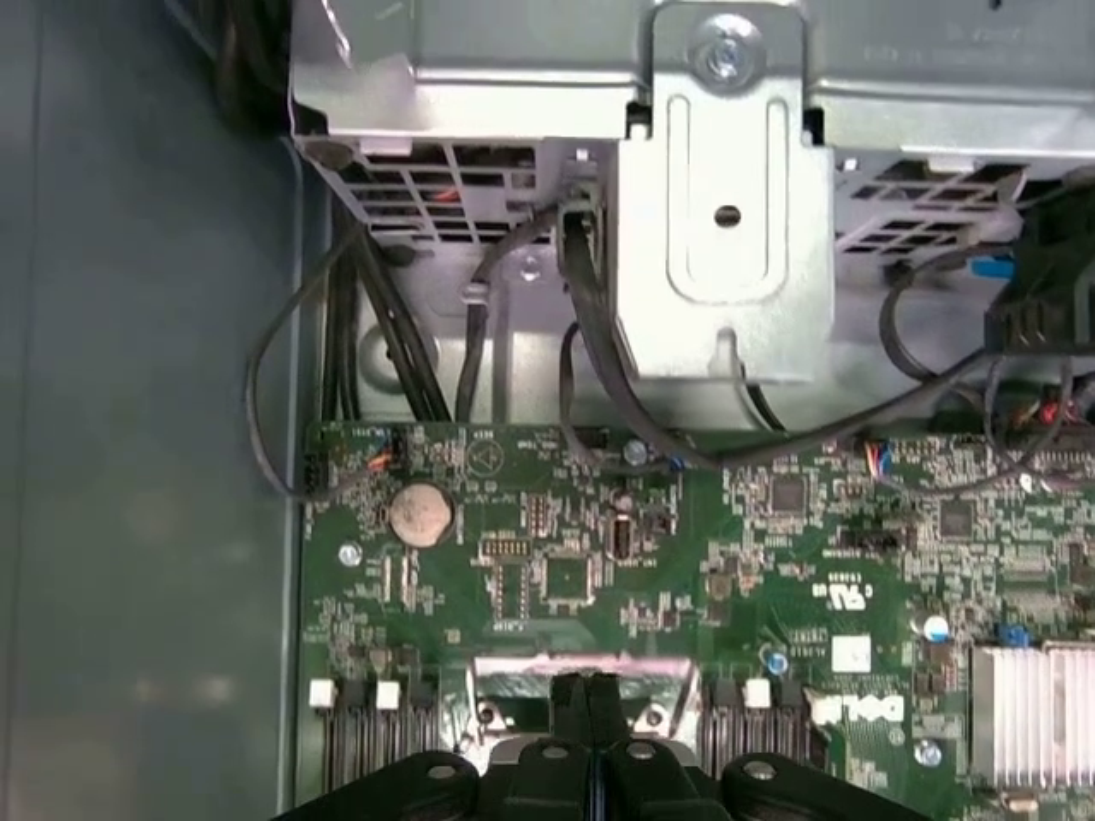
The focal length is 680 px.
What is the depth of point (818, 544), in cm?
22.8
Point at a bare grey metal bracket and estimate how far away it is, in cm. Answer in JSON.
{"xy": [726, 223], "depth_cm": 14.9}
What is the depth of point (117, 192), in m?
0.129
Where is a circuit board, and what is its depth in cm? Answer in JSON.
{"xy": [565, 565], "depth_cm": 22.7}
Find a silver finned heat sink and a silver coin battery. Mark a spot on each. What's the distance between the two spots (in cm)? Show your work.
Silver finned heat sink: at (1037, 710), depth ~ 22.0 cm
Silver coin battery: at (420, 508), depth ~ 22.1 cm
Gap across the image ~ 21.3 cm
Depth gap = 22.1 - 22.0 = 0.1 cm
Distance = sqrt(gap across the image**2 + depth gap**2) = sqrt(21.3**2 + 0.1**2) = 21.3 cm
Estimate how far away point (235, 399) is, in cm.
18.0
